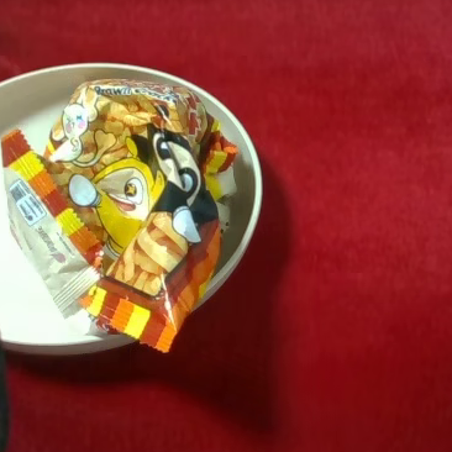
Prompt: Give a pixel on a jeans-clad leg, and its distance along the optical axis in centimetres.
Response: This image doesn't seem to have a jeans-clad leg in it.

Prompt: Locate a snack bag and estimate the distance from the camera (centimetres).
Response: (125, 205), 41.7 centimetres

